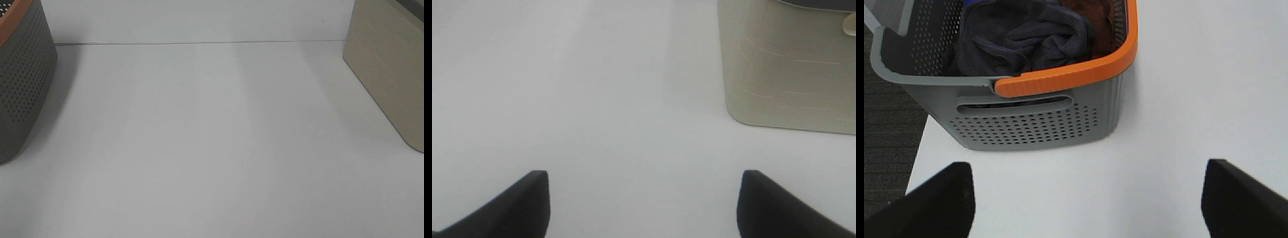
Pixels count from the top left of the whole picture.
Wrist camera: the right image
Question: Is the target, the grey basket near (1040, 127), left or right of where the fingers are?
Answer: Hmm, left.

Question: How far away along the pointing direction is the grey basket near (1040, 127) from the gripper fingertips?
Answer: 25.9 cm from the fingertips.

